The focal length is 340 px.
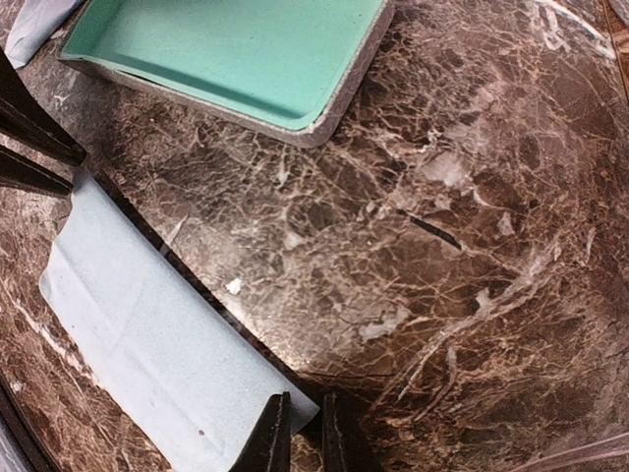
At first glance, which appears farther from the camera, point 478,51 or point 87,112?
point 87,112

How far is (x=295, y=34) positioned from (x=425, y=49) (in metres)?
0.046

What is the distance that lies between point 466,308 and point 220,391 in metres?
0.084

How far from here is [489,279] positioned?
0.087 metres

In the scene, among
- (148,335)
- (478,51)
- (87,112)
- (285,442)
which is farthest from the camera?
(87,112)

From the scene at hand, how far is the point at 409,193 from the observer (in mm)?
96

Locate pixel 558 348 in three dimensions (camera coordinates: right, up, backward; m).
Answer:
(0.078, -0.034, -0.079)

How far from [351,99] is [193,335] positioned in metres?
0.094

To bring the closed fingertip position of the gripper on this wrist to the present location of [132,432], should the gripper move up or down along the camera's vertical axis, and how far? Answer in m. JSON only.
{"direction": "down", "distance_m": 0.034}

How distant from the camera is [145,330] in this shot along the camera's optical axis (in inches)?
4.55

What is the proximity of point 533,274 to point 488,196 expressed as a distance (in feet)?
0.089

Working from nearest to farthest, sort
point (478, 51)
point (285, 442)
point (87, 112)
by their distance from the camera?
point (285, 442), point (478, 51), point (87, 112)

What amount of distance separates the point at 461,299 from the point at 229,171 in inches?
3.33

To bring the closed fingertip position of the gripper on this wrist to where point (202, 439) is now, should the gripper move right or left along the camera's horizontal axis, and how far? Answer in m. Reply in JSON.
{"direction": "left", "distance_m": 0.039}

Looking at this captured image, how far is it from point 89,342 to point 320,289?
0.109 metres

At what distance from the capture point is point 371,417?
0.093 metres

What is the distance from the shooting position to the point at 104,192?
0.125 m

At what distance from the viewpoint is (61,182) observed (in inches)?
4.45

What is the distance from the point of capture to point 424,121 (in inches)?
3.76

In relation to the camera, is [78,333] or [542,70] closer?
[542,70]

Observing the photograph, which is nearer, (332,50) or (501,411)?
(501,411)

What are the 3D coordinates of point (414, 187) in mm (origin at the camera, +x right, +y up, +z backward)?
(32, 15, -95)

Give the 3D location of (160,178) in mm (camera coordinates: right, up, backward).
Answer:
(-55, 22, -120)

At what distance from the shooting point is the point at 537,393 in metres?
0.080

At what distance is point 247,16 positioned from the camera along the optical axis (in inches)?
4.48

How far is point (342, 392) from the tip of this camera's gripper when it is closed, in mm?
12

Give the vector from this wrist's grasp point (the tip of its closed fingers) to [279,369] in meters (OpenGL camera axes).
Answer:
(-0.009, 0.010, -0.009)
